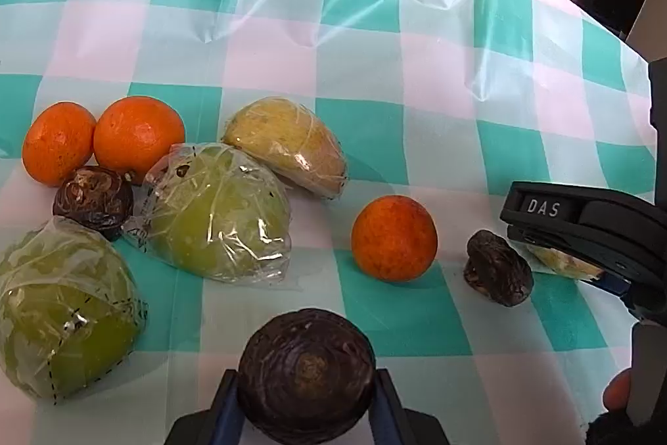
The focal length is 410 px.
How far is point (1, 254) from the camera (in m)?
0.11
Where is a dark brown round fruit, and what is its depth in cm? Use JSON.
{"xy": [306, 376], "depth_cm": 10.8}
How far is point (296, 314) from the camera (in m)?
0.12
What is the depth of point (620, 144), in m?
0.25
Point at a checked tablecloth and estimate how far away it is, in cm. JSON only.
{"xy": [244, 15], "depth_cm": 21.5}
